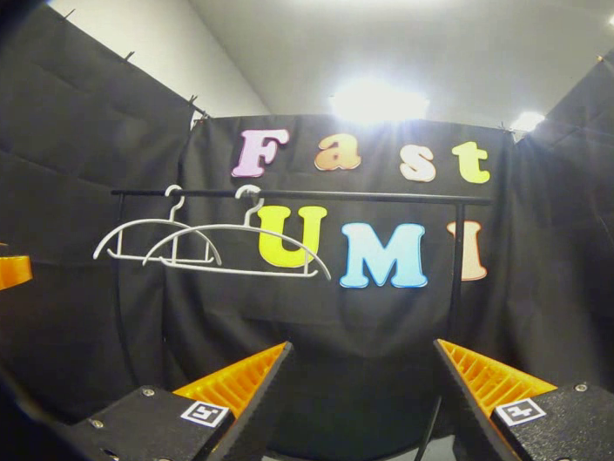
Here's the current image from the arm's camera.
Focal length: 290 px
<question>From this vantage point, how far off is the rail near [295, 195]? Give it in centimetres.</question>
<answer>53.4 cm.</answer>
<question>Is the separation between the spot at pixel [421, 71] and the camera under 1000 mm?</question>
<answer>No.</answer>
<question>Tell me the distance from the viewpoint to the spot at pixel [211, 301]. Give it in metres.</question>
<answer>1.232 m.</answer>
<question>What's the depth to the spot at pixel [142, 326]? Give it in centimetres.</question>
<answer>109.4 cm.</answer>
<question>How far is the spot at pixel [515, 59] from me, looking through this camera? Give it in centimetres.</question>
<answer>159.8 cm.</answer>
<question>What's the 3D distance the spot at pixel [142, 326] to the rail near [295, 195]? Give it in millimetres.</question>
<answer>1131 mm.</answer>
